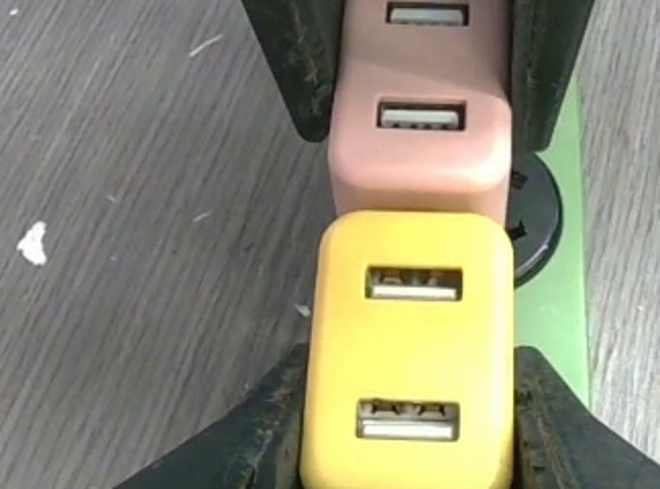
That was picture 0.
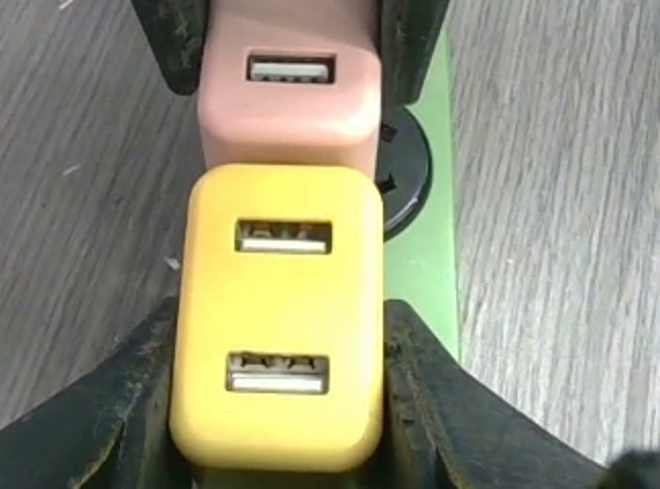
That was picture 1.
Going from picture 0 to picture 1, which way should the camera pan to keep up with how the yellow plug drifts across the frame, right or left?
left

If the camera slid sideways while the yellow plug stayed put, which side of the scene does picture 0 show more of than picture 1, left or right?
left

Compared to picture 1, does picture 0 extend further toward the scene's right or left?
left

